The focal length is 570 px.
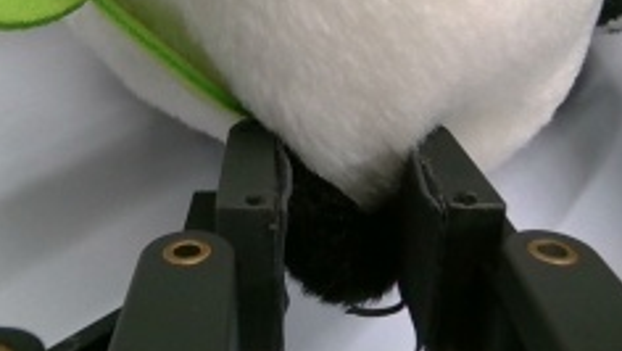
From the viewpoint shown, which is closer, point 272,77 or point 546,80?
point 272,77

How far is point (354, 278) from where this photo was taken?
9.7cm

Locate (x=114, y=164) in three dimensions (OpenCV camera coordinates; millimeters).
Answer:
(-50, -3, 143)

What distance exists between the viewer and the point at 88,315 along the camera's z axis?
12.6 centimetres

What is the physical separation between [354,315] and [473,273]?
0.081 m

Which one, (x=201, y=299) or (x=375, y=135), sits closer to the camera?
(x=201, y=299)

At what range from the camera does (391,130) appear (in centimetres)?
9.0

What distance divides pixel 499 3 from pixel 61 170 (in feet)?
0.343

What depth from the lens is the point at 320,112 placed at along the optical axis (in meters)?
0.088

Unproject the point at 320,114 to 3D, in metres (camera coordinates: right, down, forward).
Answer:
(0.001, -0.009, 0.088)

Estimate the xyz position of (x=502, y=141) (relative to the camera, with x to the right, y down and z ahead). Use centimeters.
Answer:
(3.9, -0.7, 11.9)

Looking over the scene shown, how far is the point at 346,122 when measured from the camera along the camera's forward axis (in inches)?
3.50

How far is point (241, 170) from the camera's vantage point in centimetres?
8.3

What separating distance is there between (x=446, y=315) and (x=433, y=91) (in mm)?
33

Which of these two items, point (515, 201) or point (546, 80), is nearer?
point (546, 80)

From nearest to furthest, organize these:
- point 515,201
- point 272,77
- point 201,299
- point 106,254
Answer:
1. point 201,299
2. point 272,77
3. point 106,254
4. point 515,201

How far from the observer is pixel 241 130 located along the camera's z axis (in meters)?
0.094

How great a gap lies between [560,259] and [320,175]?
3.8 centimetres

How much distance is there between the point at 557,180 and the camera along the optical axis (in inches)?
8.49

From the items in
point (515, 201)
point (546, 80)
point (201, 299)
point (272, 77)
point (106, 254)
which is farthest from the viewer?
point (515, 201)

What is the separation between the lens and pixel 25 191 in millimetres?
130

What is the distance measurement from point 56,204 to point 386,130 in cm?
8.4

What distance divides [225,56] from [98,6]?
0.023 meters
